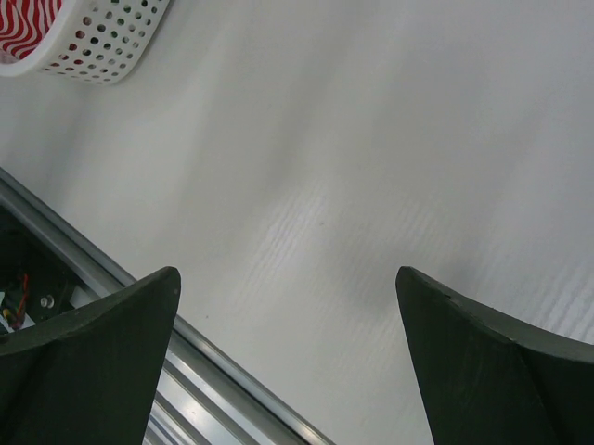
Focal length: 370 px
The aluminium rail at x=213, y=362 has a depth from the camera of 28.8 centimetres.
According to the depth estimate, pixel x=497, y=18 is 20.8 centimetres from the camera.
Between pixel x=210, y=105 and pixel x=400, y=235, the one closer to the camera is pixel x=400, y=235.
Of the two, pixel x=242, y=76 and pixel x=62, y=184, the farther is pixel x=62, y=184.
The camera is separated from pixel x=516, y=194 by 19.9 centimetres.
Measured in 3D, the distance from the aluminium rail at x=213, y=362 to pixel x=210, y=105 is 20.8 centimetres.
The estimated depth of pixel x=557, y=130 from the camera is 19.2 centimetres.
